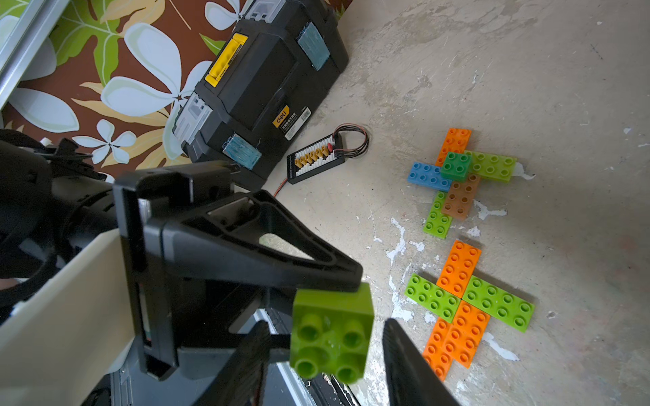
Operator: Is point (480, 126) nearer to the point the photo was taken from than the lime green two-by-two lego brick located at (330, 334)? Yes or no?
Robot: no
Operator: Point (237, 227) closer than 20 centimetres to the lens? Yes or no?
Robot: yes
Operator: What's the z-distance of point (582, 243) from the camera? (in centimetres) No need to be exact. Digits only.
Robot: 26
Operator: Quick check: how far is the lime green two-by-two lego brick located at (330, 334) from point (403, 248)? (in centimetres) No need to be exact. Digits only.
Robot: 30
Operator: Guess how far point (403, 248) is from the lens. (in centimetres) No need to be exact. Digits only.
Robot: 36
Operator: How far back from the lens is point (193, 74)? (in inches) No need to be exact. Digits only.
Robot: 21
